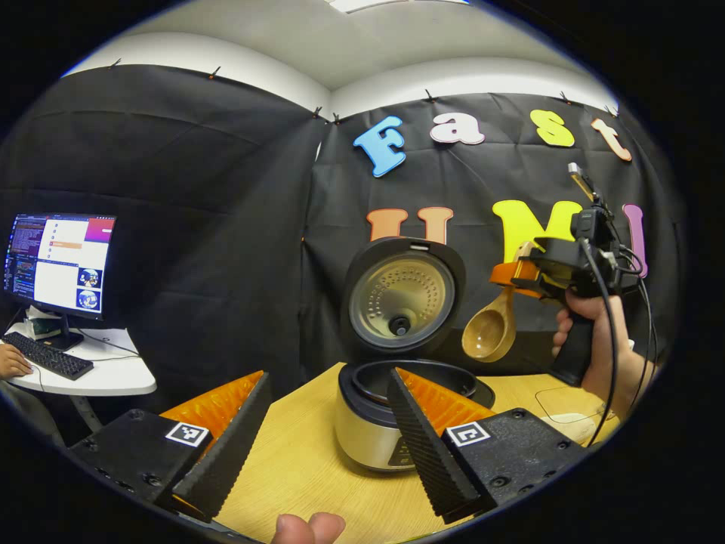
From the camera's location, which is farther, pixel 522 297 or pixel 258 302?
pixel 258 302

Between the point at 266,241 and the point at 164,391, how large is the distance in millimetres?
770

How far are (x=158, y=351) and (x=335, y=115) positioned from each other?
1.552 meters

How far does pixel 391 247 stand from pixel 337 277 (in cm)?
57.6

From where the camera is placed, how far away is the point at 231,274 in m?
0.756

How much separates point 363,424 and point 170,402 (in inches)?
31.51

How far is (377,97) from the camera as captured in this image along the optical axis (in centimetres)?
104.9

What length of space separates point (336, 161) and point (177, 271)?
0.909 metres

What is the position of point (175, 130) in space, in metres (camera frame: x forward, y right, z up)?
(0.482, -0.615, 0.566)

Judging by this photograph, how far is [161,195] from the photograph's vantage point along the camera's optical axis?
1.704 ft

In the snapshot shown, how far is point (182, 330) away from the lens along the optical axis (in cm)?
59.8

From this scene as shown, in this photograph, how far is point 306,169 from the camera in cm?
103.7

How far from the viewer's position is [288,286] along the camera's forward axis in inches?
37.41

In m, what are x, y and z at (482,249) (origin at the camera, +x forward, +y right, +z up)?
(0.705, 0.391, 0.082)

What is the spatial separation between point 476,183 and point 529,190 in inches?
7.91

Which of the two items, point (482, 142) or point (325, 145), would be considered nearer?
point (482, 142)

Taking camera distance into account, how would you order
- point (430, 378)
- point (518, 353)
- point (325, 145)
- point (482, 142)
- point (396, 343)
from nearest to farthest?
point (430, 378), point (396, 343), point (518, 353), point (482, 142), point (325, 145)

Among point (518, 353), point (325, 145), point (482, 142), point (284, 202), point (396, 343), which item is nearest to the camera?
point (396, 343)

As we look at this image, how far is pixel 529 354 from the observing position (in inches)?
22.62

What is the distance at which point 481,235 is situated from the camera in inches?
28.11

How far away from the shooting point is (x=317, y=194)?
103.3 centimetres

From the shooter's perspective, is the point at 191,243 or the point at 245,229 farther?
the point at 245,229

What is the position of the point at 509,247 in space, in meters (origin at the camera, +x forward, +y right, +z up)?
(0.649, 0.466, 0.088)
